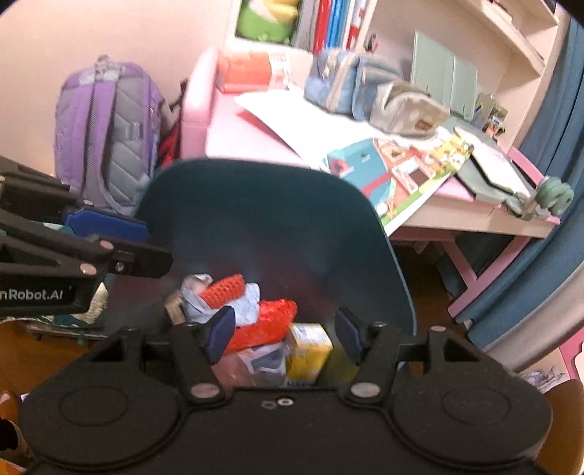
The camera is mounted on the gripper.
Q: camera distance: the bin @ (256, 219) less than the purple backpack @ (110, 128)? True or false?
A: true
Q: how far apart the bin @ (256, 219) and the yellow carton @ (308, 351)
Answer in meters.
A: approx. 0.166m
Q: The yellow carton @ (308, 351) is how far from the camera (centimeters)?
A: approx. 30.4cm
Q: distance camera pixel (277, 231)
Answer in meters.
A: approx. 0.330m
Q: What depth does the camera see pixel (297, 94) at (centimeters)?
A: approx. 39.9cm
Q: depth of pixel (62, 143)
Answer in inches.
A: approx. 20.2in
